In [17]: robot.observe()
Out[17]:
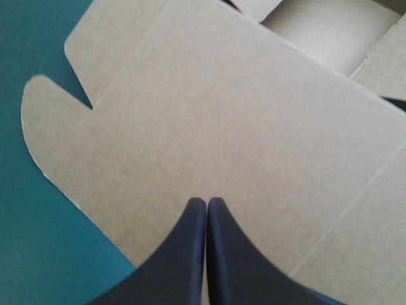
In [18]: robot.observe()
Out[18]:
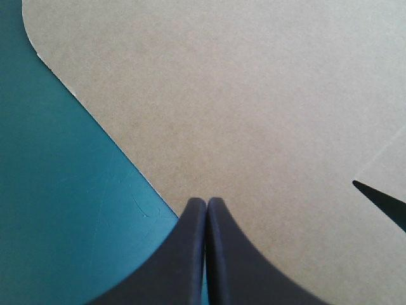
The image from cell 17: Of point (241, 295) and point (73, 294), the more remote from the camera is point (73, 294).
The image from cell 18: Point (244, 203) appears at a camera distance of 230 mm.
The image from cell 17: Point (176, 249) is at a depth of 82 mm.
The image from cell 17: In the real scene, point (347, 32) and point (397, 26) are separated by 59 mm, point to point.
